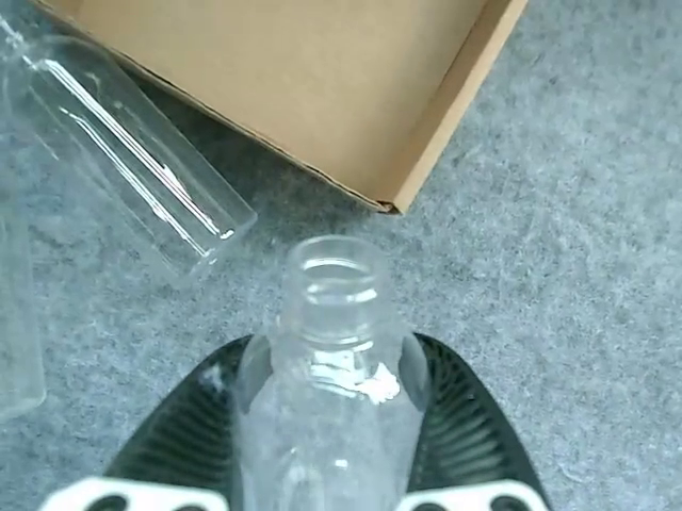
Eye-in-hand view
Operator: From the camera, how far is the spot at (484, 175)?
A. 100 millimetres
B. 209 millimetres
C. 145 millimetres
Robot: B.
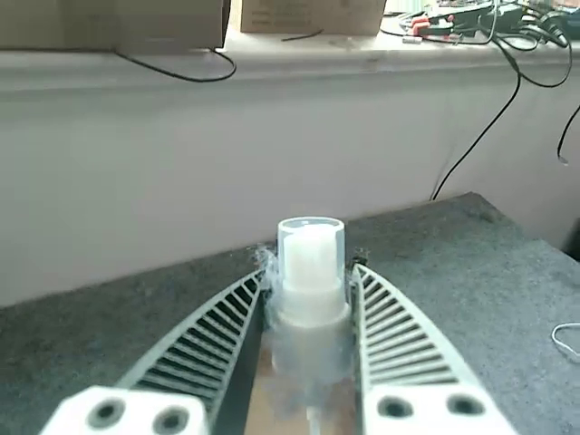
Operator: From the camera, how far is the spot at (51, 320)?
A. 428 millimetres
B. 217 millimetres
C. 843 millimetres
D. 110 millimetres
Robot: A.
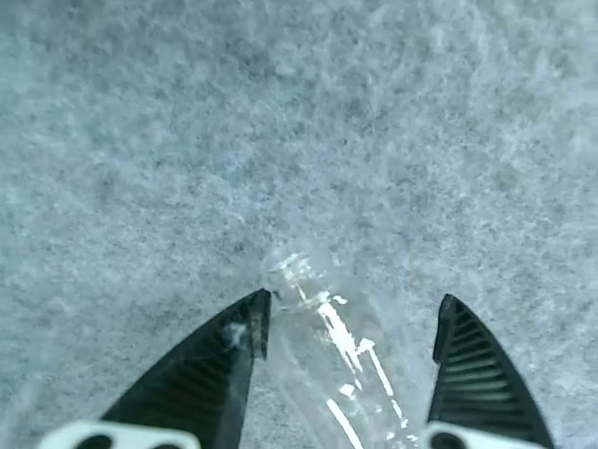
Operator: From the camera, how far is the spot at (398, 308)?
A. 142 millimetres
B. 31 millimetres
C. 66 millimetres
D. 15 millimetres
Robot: A.
